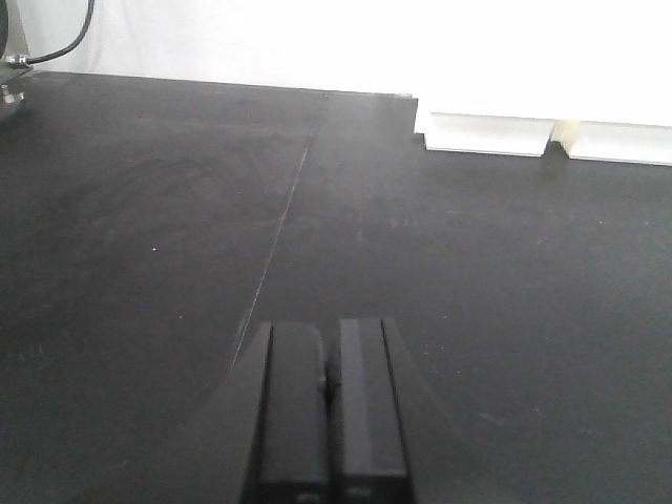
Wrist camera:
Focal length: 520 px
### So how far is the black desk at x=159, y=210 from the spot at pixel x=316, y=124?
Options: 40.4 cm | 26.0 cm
26.0 cm

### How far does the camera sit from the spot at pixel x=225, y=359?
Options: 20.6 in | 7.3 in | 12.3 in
12.3 in

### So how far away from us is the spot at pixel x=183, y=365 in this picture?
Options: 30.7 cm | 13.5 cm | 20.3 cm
30.7 cm

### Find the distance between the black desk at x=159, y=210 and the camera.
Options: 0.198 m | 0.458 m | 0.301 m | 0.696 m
0.458 m

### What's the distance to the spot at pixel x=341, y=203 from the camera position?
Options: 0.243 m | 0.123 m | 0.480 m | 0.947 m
0.480 m

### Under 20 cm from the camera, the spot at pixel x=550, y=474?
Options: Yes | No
No

